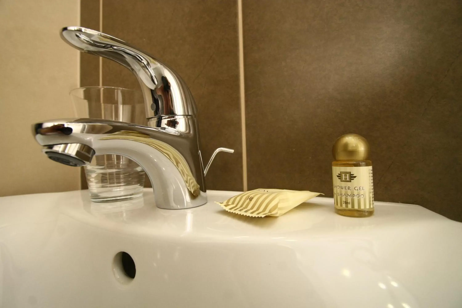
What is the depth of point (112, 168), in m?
0.393
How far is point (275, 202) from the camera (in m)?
0.262
